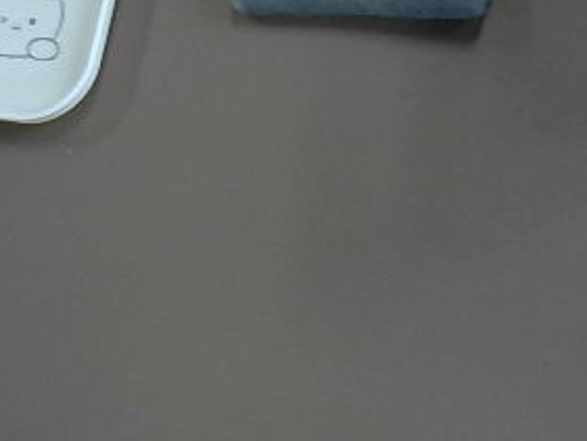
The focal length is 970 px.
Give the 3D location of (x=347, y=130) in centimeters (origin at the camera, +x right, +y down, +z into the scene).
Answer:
(2.5, -4.1, 44.6)

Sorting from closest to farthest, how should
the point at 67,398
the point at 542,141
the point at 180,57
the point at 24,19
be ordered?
the point at 542,141, the point at 67,398, the point at 180,57, the point at 24,19

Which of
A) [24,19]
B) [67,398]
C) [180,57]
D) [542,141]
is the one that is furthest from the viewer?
[24,19]

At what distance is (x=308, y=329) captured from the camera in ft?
1.40

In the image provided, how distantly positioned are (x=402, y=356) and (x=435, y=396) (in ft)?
0.07

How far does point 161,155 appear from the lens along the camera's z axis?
47.4 cm

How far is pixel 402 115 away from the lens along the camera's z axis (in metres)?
0.44

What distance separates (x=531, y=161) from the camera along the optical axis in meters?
0.41

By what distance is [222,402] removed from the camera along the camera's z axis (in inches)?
16.91

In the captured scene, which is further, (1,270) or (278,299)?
(1,270)

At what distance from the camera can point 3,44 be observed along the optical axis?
1.706ft

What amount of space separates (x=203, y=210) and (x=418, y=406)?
0.454 ft

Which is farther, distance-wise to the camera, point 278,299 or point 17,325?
point 17,325

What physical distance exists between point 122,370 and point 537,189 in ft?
0.67

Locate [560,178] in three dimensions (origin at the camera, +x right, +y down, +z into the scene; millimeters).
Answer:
(114, -18, 407)

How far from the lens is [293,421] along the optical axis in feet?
1.36

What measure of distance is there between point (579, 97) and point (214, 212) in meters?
0.17

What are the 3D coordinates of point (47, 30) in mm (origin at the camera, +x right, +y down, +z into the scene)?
(-123, -94, 514)

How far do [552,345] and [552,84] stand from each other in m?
0.12

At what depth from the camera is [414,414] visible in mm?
399

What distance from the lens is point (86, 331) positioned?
18.15 inches

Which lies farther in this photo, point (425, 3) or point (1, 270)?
point (1, 270)

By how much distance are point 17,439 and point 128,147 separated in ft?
0.48
